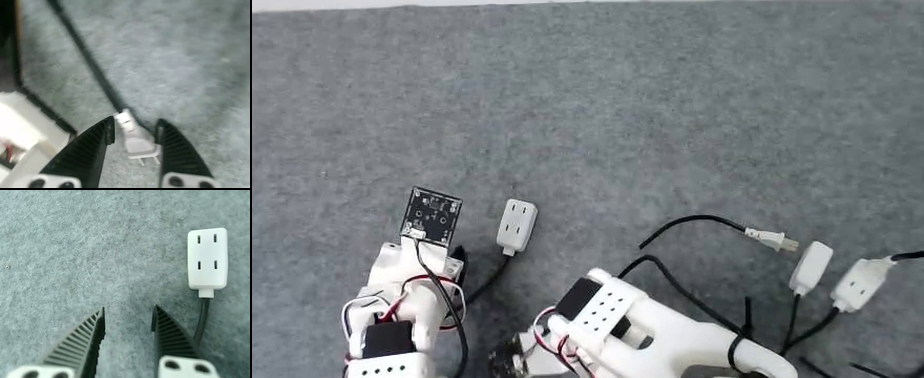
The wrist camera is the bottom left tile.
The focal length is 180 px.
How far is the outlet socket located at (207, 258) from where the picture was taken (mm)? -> roughly 142 millimetres
